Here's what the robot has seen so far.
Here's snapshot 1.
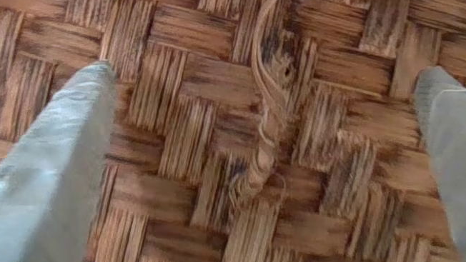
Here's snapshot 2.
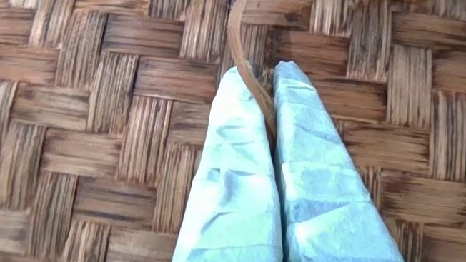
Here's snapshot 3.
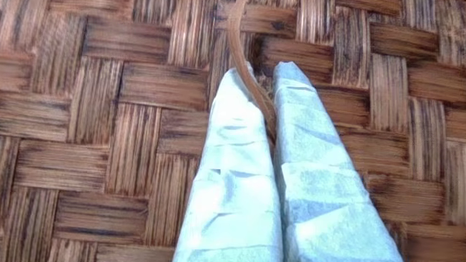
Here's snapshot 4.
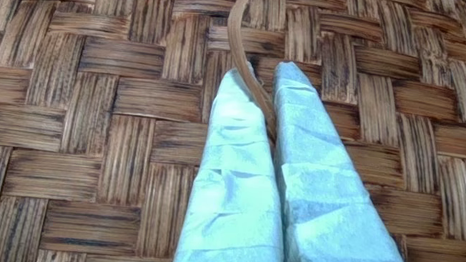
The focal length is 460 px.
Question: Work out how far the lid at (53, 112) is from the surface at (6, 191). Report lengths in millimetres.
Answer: 26 millimeters

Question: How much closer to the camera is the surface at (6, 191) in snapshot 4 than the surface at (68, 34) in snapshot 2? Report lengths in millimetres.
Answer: 21 millimeters

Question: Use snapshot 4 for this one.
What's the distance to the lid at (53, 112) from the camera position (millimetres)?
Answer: 140 millimeters

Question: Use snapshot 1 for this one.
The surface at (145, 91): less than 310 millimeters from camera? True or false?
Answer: true

